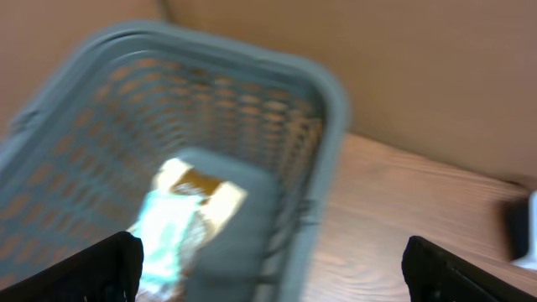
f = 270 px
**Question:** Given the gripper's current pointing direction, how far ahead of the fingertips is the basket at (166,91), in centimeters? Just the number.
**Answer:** 31.8

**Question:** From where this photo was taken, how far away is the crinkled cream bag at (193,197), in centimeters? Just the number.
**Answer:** 44.8

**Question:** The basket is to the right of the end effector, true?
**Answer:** no

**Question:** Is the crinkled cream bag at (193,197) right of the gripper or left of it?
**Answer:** left

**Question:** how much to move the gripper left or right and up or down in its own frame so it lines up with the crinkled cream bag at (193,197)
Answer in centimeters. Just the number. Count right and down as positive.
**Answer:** -12.5, 19.3

